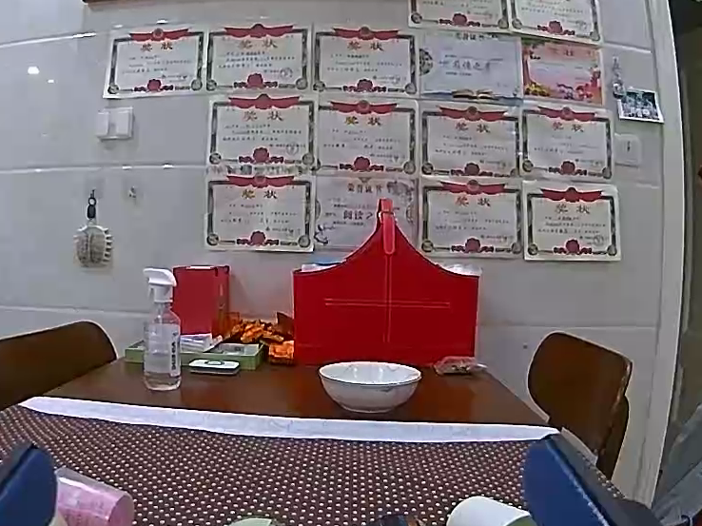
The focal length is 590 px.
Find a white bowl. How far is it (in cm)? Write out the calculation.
Position in the image: (362, 385)
Edge pixels: (324, 387), (416, 387)
Size in pixels = 416 - 324 = 92 px
Real size: about 14.6 cm
Depth = focal length * real size / size in pixels = 590 * 14.6 / 92 = 93.6 cm
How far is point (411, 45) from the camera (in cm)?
142.8
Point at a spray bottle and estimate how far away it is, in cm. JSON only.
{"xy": [162, 334], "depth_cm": 103.7}
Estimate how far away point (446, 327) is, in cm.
126.4
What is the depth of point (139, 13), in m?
1.49
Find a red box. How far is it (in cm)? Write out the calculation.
Position in the image: (389, 303)
Edge pixels: (294, 282), (478, 282)
Size in pixels = 478 - 294 = 184 px
Real size: about 41.1 cm
Depth = focal length * real size / size in pixels = 590 * 41.1 / 184 = 131.8 cm
